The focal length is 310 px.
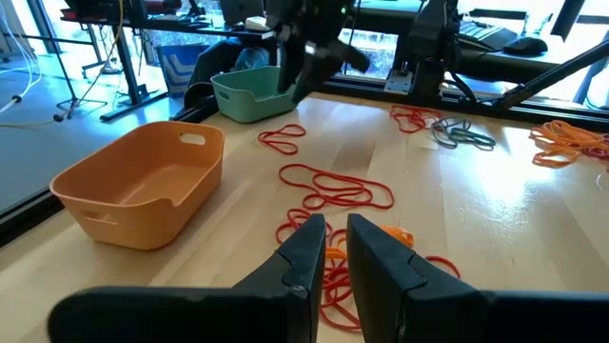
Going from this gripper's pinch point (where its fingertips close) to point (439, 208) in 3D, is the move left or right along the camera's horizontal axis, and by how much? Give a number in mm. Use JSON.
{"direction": "right", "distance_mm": 136}

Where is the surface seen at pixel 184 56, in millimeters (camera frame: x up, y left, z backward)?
(1056, 1106, -2752)

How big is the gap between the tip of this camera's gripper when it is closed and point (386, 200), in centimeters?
25.2

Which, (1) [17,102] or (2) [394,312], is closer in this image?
(2) [394,312]

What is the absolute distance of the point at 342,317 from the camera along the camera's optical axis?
0.22 metres

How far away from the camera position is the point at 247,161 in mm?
407

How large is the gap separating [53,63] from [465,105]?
4289mm

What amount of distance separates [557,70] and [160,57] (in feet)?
9.79

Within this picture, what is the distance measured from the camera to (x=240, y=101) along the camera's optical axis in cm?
49.0

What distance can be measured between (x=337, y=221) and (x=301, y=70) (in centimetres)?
23.9

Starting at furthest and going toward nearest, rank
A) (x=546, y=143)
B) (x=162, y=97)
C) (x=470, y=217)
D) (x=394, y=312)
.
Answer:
(x=162, y=97) > (x=546, y=143) > (x=470, y=217) > (x=394, y=312)

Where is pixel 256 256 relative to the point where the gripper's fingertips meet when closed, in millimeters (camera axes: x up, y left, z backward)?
(-53, 55, -160)

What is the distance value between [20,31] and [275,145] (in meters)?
4.50

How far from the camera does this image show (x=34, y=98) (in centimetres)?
268.8

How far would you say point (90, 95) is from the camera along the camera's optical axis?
2758mm

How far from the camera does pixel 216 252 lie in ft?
0.89

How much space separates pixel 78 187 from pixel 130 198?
59 mm

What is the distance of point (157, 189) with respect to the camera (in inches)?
13.51

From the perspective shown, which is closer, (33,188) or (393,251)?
(393,251)

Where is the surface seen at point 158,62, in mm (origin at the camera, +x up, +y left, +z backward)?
(1094, 1455, -2992)

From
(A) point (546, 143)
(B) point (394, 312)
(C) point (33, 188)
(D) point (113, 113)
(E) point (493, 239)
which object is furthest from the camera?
(D) point (113, 113)

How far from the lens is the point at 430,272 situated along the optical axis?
6.6 cm

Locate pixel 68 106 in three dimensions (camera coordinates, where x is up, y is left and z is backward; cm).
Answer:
(57.5, 201.0, -257.2)

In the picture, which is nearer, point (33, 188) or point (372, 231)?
point (372, 231)

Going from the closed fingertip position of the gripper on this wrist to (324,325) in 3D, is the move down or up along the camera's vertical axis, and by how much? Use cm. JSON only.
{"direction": "down", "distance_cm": 8.7}

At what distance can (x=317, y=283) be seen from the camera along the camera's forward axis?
0.242 feet

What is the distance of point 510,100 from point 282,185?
474mm
